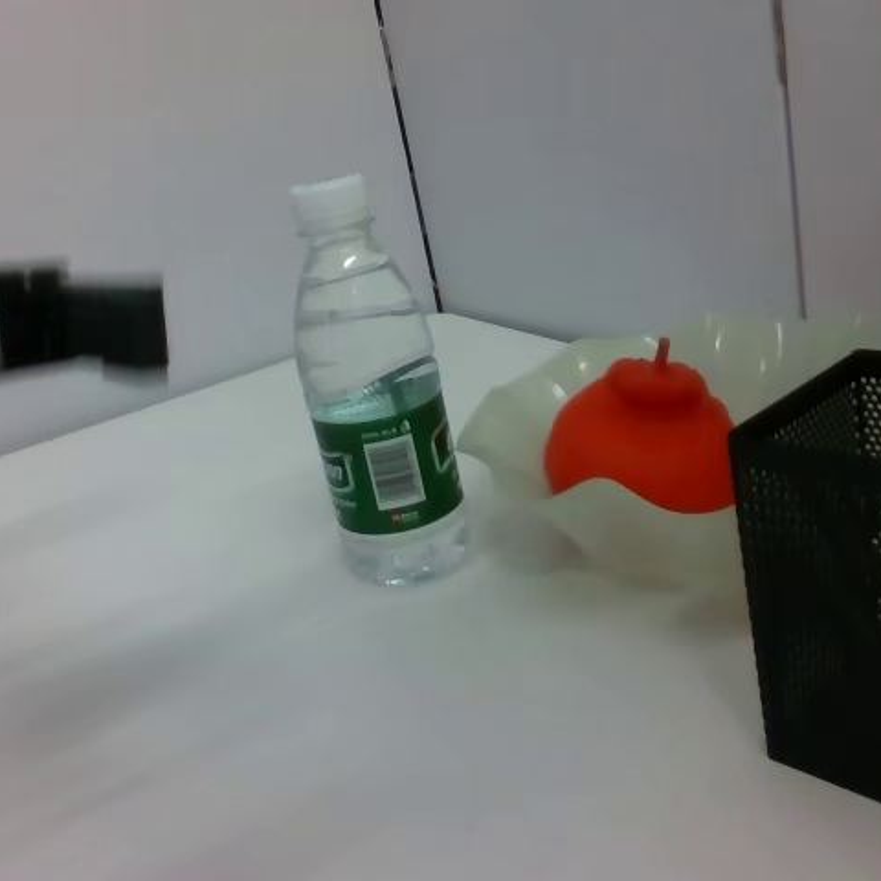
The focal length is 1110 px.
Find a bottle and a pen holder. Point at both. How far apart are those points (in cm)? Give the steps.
Bottle: pixel (366, 362), depth ≈ 46.3 cm
Pen holder: pixel (865, 472), depth ≈ 28.0 cm
Gap across the image ≈ 14.0 cm
Depth gap = 46.3 - 28.0 = 18.3 cm
Distance = √(gap across the image² + depth gap²) = √(14.0² + 18.3²) = 23.0 cm
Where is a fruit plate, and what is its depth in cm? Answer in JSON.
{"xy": [755, 362], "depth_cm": 57.3}
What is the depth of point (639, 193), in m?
0.685
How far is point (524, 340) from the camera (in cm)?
82.0
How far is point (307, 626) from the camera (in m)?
0.488
